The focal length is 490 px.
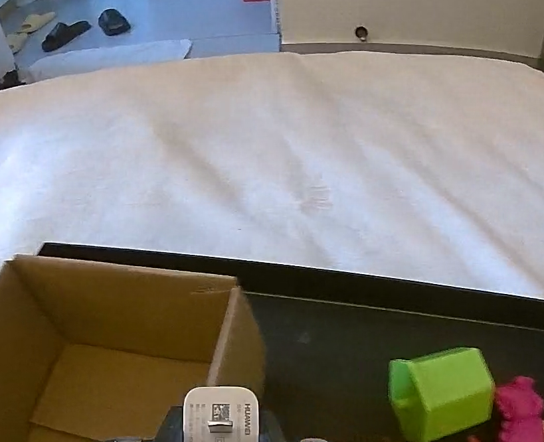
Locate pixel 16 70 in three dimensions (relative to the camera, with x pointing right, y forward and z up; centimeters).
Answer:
(-103.7, 180.6, 67.4)

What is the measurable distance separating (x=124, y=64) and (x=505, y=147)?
1537 millimetres

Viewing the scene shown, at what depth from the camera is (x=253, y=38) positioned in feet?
5.954

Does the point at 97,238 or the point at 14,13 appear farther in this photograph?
the point at 14,13

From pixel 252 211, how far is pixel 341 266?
0.331ft

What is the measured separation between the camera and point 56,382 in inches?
12.25

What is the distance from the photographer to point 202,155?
51.1 centimetres

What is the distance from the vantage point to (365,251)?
40.3 centimetres

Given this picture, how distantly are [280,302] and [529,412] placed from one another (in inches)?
7.57

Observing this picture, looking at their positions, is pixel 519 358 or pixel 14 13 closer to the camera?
pixel 519 358

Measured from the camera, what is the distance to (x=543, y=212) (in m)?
0.419

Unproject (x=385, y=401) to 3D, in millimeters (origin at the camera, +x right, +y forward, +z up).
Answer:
(76, 298, -115)

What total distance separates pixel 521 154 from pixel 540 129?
65 millimetres

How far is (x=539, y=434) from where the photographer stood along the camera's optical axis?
0.804 feet

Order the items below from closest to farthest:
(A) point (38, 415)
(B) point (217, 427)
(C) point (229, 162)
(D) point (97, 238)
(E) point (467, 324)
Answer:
(B) point (217, 427), (A) point (38, 415), (E) point (467, 324), (D) point (97, 238), (C) point (229, 162)

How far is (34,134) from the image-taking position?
1.926 feet

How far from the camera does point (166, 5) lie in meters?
2.195

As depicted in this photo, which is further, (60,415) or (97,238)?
(97,238)

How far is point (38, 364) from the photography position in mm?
303

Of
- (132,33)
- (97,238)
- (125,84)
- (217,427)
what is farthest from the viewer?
(132,33)

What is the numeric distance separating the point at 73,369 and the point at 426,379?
238 millimetres

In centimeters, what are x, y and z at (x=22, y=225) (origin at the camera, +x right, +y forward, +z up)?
(-25.1, 45.5, 0.2)

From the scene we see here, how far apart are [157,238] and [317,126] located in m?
0.219
